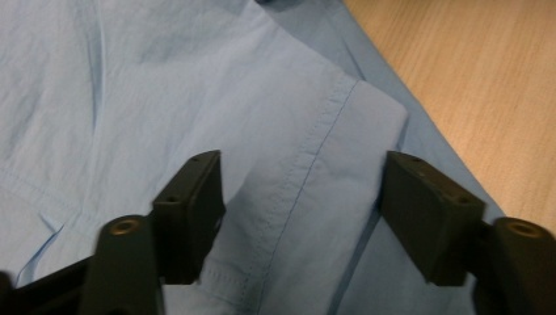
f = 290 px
Pixel (449,231) sits seven centimetres from the camera.
In this image, the depth of pixel (348,29) is roughly fourteen centimetres.
In this photo, of pixel (139,34) and pixel (17,248), the one closer to the camera is pixel (17,248).
Seen from the camera, pixel (32,166) lies at a depth of fourteen centimetres.
Pixel (28,68) is at a depth of sixteen centimetres.
Measured point to point, pixel (17,248) and pixel (139,34) are twelve centimetres apart.
Judging by eye, pixel (24,155) is fourteen centimetres from the camera.
